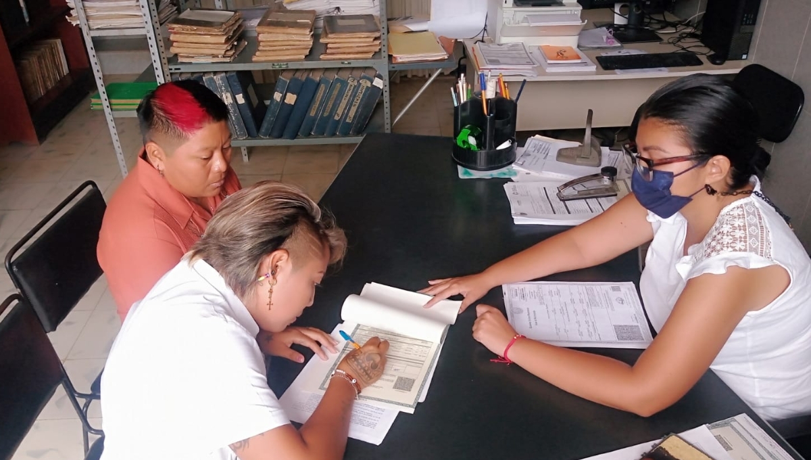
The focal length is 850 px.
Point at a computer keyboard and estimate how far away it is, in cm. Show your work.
Position in the image: (648, 61)
Opposite edges: (597, 61), (700, 59)
Span in pixels = sqrt((700 - 597)^2 + (61 - 59)^2) = 103 px
Actual span: about 38.6 cm
Depth = focal length * actual span / span in pixels = 850 * 38.6 / 103 = 318.5 cm
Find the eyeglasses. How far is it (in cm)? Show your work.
Position in the image: (650, 164)
Opposite edges: (625, 153), (705, 157)
Span in pixels = sqrt((705 - 625)^2 + (157 - 153)^2) = 80 px
Actual span: about 15.5 cm
Depth = focal length * actual span / span in pixels = 850 * 15.5 / 80 = 164.7 cm
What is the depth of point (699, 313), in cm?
145.8
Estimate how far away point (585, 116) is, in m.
3.721
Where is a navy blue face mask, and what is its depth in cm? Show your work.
Position in the image: (659, 192)
Opposite edges: (631, 185), (692, 199)
Span in pixels = sqrt((692 - 631)^2 + (199 - 185)^2) = 63 px
Actual span: about 12.3 cm
Depth = focal length * actual span / span in pixels = 850 * 12.3 / 63 = 166.0 cm
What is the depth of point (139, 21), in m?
3.310
